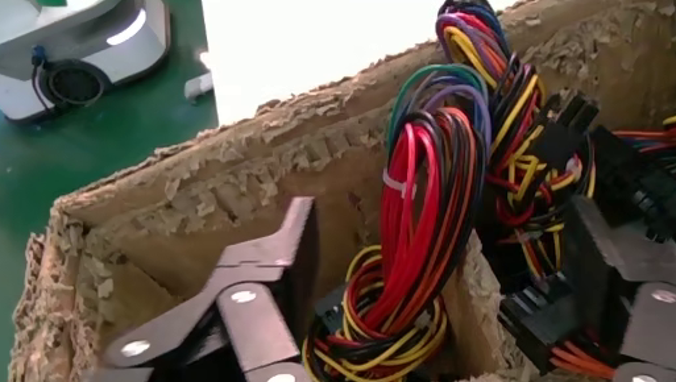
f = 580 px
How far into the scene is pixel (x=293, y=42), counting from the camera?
About 713 millimetres
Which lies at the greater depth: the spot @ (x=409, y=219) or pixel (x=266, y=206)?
Pixel (x=266, y=206)
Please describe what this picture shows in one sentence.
A two-fingered gripper is positioned over a tattered cardboard box containing bundles of multicoloured cables with black connectors, with a green surface visible beyond the box.
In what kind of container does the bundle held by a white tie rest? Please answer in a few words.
In a worn cardboard box
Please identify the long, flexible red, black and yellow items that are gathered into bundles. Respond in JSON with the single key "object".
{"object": "cables"}
